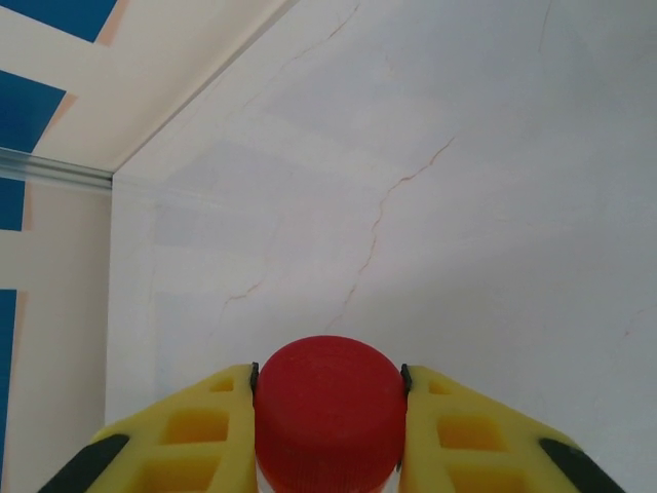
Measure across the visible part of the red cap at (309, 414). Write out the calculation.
Physical span ≈ 2.7 cm
Endpoints: (256, 414), (406, 414)
Span in the image = 406 - 256 = 150 px
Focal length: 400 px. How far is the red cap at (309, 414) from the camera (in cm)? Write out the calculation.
Depth = focal length · physical span / span in the image = 400 · 2.7 / 150 = 7.2 cm
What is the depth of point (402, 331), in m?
0.287
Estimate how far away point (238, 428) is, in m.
0.068
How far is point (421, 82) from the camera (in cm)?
29.5
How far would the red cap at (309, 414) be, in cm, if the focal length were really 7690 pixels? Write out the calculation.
Depth = focal length · physical span / span in the image = 7690 · 2.7 / 150 = 138.4 cm
